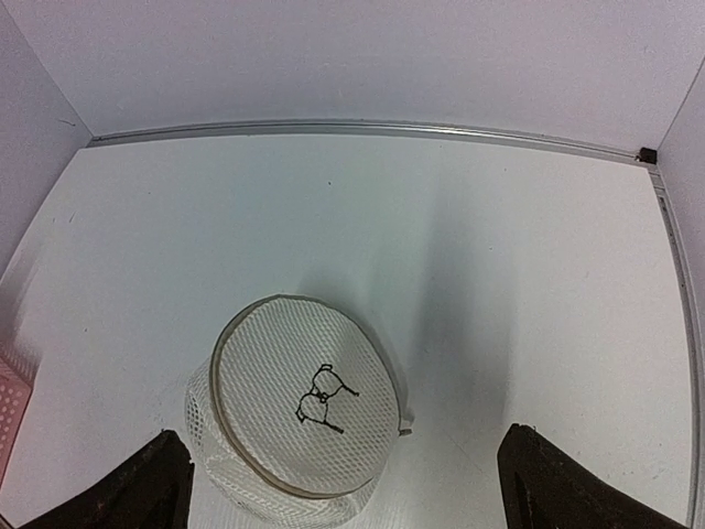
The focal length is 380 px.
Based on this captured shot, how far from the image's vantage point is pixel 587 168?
1.436 feet

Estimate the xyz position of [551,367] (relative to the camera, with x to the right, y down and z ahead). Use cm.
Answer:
(20.3, 10.0, 32.6)

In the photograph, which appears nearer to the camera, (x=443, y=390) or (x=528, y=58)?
(x=443, y=390)

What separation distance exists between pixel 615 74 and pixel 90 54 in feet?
2.838

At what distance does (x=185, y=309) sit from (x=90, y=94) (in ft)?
1.864

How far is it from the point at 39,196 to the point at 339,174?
65.8cm

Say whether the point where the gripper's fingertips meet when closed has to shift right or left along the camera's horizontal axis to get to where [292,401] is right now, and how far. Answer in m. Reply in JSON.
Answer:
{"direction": "left", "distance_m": 0.037}

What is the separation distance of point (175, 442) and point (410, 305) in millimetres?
315

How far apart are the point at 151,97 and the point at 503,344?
70.7 centimetres

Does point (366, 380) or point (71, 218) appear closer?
point (366, 380)

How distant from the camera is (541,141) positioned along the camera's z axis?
48.9 cm

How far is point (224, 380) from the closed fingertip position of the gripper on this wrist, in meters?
0.158

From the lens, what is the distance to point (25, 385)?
1.328 ft

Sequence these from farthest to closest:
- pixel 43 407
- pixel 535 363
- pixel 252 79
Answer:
1. pixel 252 79
2. pixel 43 407
3. pixel 535 363

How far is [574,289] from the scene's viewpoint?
361 millimetres

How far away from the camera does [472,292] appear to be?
14.97 inches

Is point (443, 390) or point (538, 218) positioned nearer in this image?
point (443, 390)

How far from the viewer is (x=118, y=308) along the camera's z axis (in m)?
0.445

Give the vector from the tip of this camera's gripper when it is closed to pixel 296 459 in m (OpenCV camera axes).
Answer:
(-0.032, 0.075, 0.130)

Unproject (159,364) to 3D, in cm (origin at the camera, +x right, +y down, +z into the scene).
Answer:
(-21.6, 11.4, 39.4)

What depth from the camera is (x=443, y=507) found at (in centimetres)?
28.1

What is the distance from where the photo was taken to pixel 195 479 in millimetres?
324

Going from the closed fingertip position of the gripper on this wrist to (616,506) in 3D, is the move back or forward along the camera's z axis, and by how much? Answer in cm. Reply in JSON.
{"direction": "back", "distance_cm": 4.4}

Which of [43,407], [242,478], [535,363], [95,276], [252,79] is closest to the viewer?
[242,478]

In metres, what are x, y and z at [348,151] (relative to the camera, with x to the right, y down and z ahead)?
(0.005, -0.160, 0.514)

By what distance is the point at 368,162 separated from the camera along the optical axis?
49.6 centimetres

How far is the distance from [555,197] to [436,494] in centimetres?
36.8
